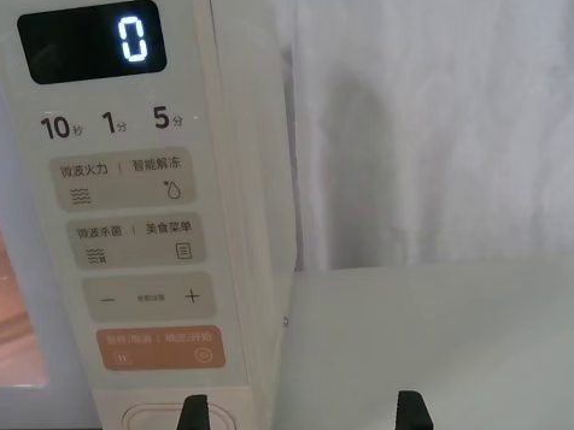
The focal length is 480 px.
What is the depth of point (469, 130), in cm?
50.4
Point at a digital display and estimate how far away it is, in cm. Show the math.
Pixel: (92, 42)
Edges: (87, 6), (96, 78)
Apparent size = sqrt((96 - 87)^2 + (78 - 6)^2) = 73 px
Real size ≈ 2.4 cm
Distance = focal length * real size / apparent size = 480 * 2.4 / 73 = 15.8 cm
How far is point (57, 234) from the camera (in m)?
0.20
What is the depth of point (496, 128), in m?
0.50
